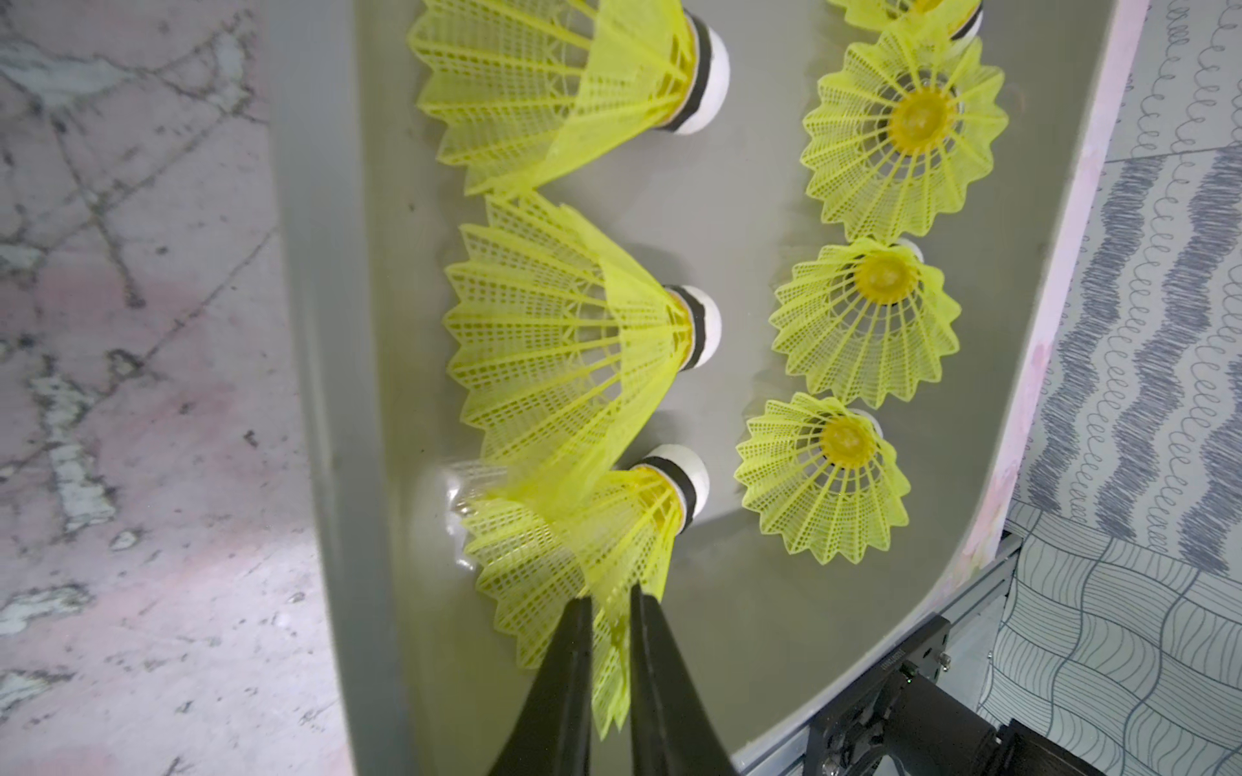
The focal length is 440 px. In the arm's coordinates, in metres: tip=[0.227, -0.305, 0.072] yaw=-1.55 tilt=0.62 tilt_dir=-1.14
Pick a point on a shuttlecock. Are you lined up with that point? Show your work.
Shuttlecock: at (825, 483)
Going straight down, the gripper lands at: (611, 623)
Gap right in the picture: about 0.141 m
Gap up in the picture: about -0.020 m (as if seen from straight overhead; perspective puts the point's pixel above the landing spot)
Picture right, in the arm's axes = (cos(yaw), sin(yaw)) = (cos(-1.55), sin(-1.55)) = (0.021, -1.000)
Picture up, in the arm's axes = (-sin(yaw), cos(yaw)) = (1.000, 0.021)
Move = gap right * picture right + gap up * picture up = 0.141 * (0.021, -1.000) + (-0.020) * (1.000, 0.021) = (-0.017, -0.141) m
Goal = tip + move = (0.227, -0.305) + (-0.017, -0.141) = (0.210, -0.446) m
Distance to move = sqrt((-0.017)^2 + (-0.141)^2) = 0.142 m
Lined up (within 0.02 m)? 0.142 >= 0.02, so no
